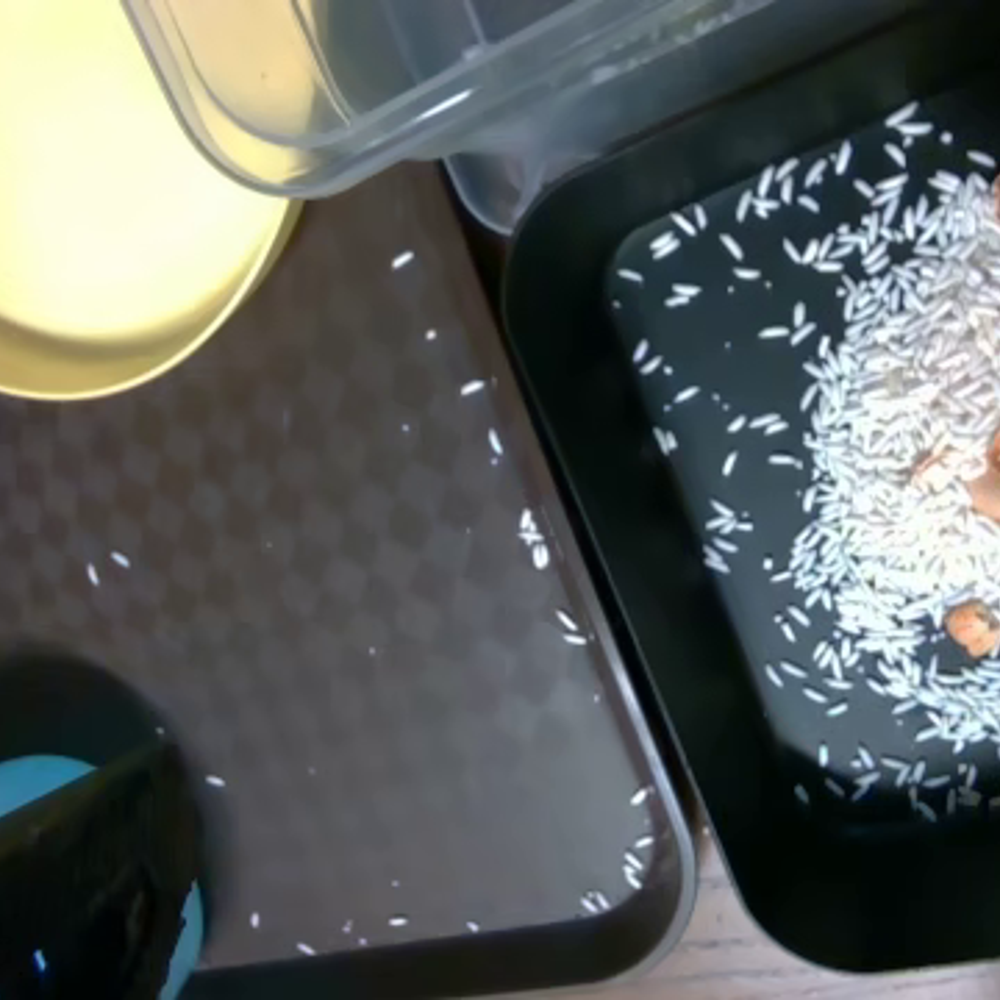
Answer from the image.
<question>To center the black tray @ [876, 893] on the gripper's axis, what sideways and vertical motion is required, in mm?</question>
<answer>The gripper should go 60mm right and 110mm down.</answer>
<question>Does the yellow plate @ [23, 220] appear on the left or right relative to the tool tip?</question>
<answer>Left for the yellow plate @ [23, 220].</answer>
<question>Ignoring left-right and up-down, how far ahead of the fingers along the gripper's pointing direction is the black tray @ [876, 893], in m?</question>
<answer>Around 0.089m forward.</answer>
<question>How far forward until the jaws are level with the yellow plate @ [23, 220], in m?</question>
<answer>About 0.192m.</answer>
